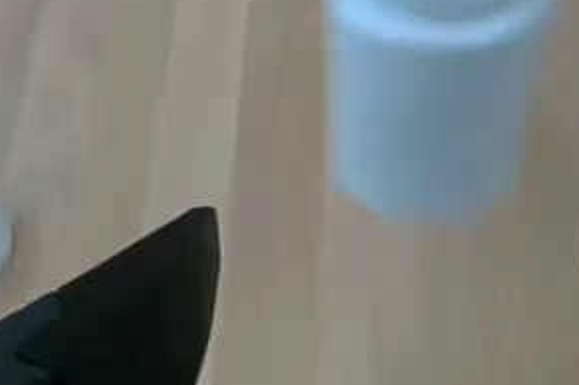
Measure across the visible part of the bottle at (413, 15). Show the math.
Real size ≈ 3.4 cm
Edge pixels: (327, 13), (549, 20)
Size in the image = √((549 - 327)² + (20 - 13)²) = 222 px
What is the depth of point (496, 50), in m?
0.097
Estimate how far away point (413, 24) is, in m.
0.095
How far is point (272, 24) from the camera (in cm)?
34.2
